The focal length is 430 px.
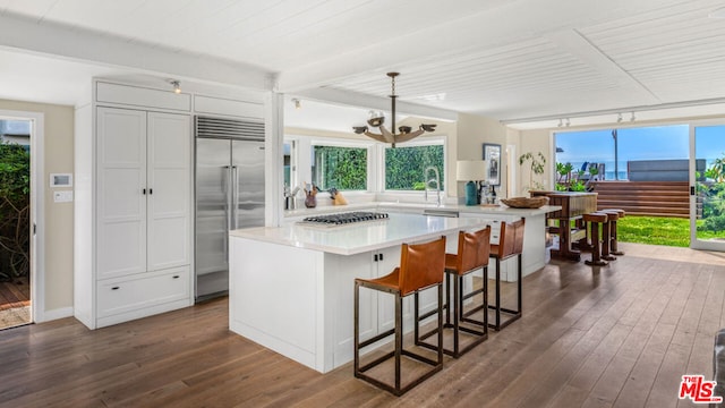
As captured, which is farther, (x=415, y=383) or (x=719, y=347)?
(x=415, y=383)

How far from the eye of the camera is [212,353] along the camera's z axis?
3180 millimetres

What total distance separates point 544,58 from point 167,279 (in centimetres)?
393

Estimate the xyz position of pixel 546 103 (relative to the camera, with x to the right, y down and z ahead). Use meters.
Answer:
(2.41, -1.31, 5.68)

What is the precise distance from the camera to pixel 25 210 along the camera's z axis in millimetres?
5000

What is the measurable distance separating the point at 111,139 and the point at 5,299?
7.82 ft

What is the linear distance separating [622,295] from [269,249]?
375 cm

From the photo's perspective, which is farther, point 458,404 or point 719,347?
point 458,404

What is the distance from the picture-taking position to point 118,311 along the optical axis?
385 cm

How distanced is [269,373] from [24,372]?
165cm

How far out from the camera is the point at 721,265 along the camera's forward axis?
5.96m

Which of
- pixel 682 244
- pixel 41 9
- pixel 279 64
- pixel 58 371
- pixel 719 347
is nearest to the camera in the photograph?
pixel 719 347

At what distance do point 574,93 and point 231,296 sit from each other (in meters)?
4.30

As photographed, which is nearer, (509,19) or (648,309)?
(509,19)

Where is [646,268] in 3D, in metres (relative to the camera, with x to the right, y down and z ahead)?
(3.85, 0.87, 5.88)

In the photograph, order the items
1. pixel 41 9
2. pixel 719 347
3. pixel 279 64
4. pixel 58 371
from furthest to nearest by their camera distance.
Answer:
pixel 279 64 → pixel 58 371 → pixel 41 9 → pixel 719 347

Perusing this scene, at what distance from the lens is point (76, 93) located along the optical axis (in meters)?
3.80

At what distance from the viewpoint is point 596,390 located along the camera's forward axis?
257cm

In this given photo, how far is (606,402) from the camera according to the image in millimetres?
2432

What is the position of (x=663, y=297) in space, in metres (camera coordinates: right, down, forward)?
(3.11, 0.96, 4.47)

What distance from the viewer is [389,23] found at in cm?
261

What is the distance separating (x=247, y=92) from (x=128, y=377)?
2.83m

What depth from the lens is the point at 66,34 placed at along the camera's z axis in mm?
2678
